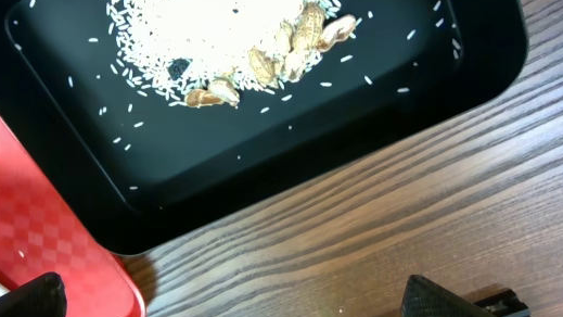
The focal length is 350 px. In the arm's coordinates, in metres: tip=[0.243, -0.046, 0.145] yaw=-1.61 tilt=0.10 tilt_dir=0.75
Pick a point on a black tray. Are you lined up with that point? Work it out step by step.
Black tray: pixel (213, 157)
Where the gripper would land: (249, 134)
Error right in the picture ≈ -0.024 m
Error up in the picture ≈ -0.018 m
Picture right, in the arm's axes = (cos(yaw), sin(yaw)) = (cos(-1.61), sin(-1.61)) = (-0.039, -0.999)
Picture up, in the arm's axes = (-sin(yaw), cos(yaw)) = (0.999, -0.039)
Move = error right * picture right + error up * picture up = -0.024 * (-0.039, -0.999) + (-0.018) * (0.999, -0.039) = (-0.017, 0.025) m
New position = tip + move = (0.243, -0.046) + (-0.017, 0.025) = (0.226, -0.021) m
Distance to move = sqrt((-0.017)^2 + 0.025^2) = 0.030 m
Lined up (within 0.02 m)? 0.030 >= 0.02, so no
